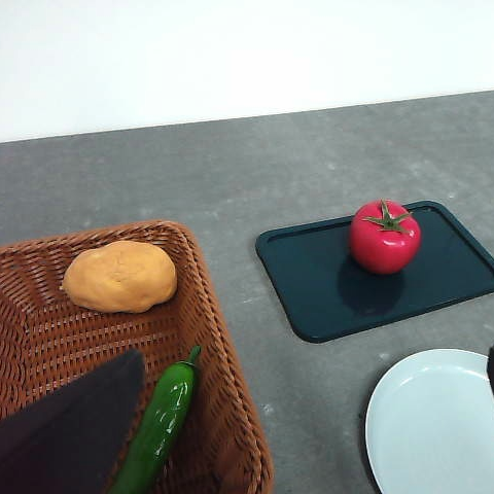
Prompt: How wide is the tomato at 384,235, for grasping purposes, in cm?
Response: 8.3 cm

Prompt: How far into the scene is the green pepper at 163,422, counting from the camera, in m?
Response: 0.345 m

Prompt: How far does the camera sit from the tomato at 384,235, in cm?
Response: 49.6 cm

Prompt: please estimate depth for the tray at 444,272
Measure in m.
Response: 0.549 m

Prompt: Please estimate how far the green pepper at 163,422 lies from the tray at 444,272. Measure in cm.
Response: 34.7 cm

